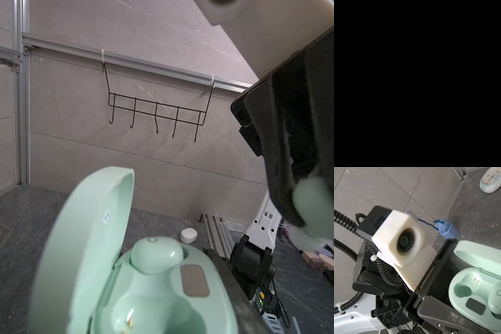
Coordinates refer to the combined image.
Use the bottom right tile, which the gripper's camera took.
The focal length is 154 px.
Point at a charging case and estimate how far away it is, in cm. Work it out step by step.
Position in the image: (485, 298)
Edge pixels: (474, 322), (498, 250)
Size in the image = √((498 - 474)² + (322 - 250)²) = 76 px
Physical size ≈ 5.3 cm
Depth = focal length · physical size / size in the image = 154 · 5.3 / 76 = 10.7 cm
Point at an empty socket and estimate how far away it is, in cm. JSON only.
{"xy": [462, 290], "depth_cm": 13.4}
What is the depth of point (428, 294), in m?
0.15
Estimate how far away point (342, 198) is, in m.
0.55
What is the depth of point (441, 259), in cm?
17.1
